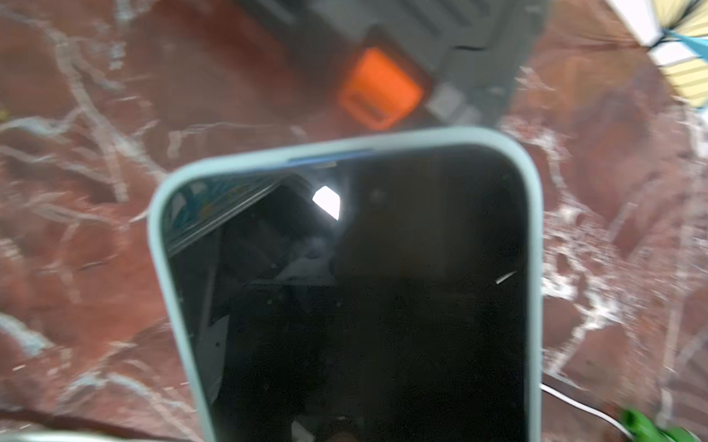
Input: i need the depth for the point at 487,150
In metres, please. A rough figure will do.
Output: 0.06
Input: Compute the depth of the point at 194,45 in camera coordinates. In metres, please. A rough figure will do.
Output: 0.24
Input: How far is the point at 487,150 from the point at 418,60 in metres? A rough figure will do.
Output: 0.15
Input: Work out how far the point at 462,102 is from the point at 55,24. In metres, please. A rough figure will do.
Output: 0.22
